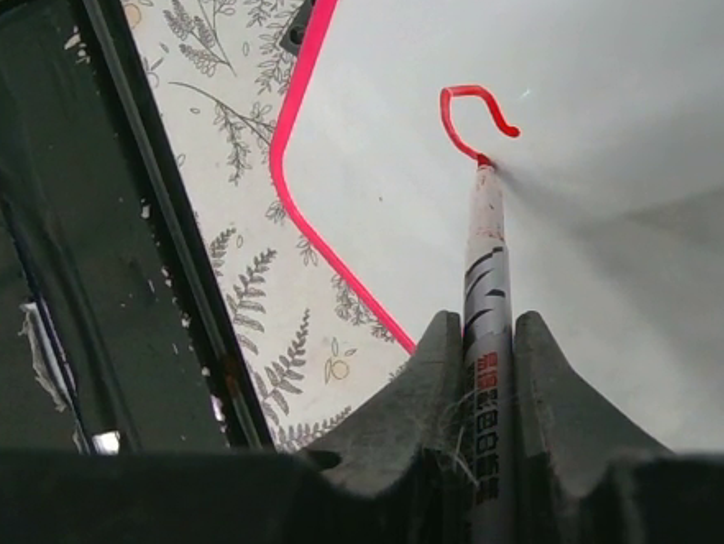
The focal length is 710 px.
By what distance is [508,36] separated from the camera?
173 millimetres

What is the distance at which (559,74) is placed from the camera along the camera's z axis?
0.553ft

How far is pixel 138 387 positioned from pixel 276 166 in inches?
4.61

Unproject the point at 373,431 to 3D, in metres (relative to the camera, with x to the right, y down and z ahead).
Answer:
(0.002, 0.019, 0.085)

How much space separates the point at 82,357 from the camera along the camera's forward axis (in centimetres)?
33.2

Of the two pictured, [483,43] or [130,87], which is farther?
[130,87]

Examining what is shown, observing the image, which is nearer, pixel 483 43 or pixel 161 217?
pixel 483 43

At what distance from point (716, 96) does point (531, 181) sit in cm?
6.2

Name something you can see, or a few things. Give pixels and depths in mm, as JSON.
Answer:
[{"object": "marker", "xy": [481, 250], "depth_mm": 158}]

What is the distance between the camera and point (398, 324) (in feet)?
0.89

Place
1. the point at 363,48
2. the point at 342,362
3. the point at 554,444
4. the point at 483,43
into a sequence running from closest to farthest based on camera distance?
the point at 554,444 < the point at 483,43 < the point at 363,48 < the point at 342,362

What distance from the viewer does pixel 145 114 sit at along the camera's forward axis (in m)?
0.32

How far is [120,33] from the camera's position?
1.051ft

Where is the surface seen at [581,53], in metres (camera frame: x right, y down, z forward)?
(0.052, -0.052, 0.160)

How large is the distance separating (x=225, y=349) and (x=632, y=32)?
22.1cm

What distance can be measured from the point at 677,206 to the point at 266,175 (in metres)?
0.18

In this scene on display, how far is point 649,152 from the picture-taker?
16.1 centimetres

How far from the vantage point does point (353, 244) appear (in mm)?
260
